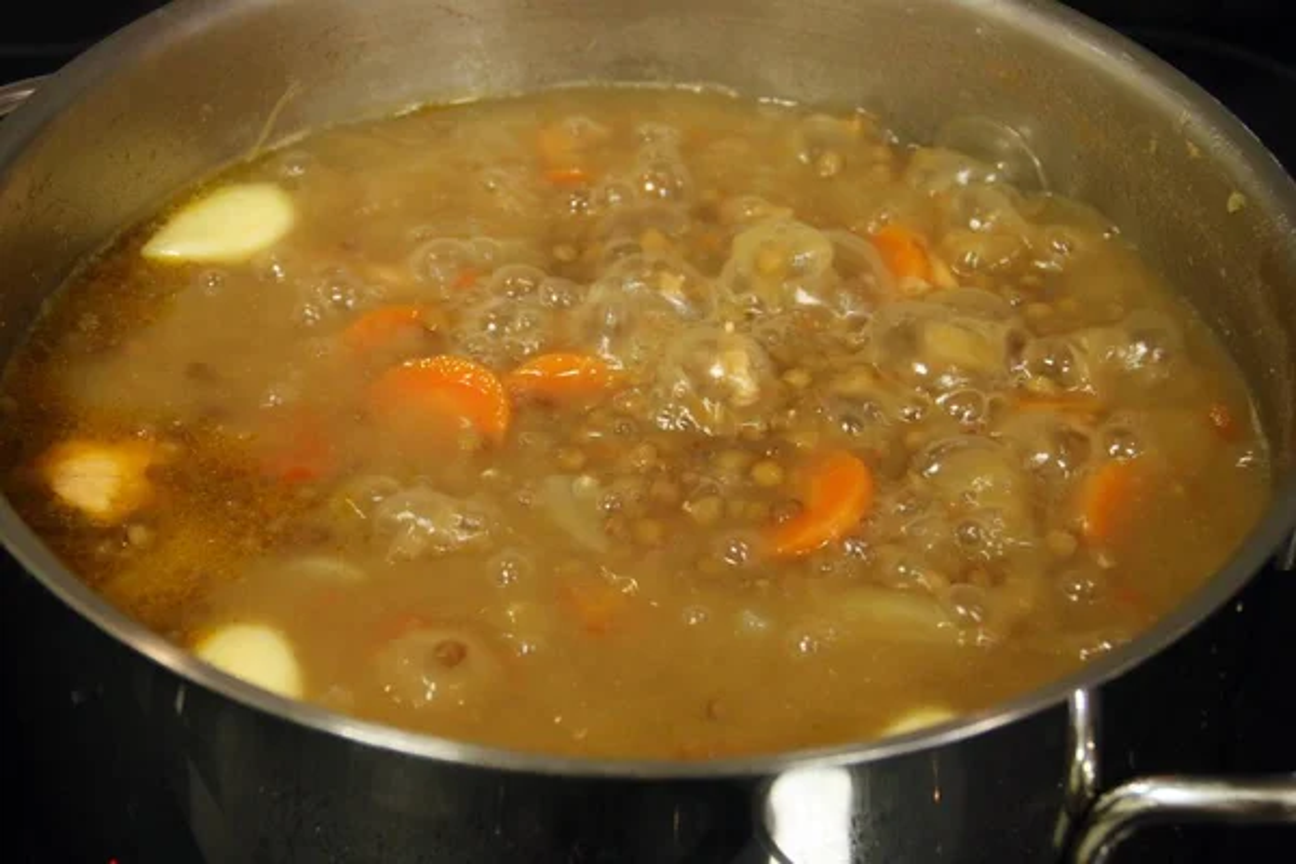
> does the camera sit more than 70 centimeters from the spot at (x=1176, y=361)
no
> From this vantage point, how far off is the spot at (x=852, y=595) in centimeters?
48.4 centimeters
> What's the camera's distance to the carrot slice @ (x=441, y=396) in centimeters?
52.0 centimeters
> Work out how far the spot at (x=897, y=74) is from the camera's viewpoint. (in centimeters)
59.7 centimeters
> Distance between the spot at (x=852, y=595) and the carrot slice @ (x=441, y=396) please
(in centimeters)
9.1 centimeters
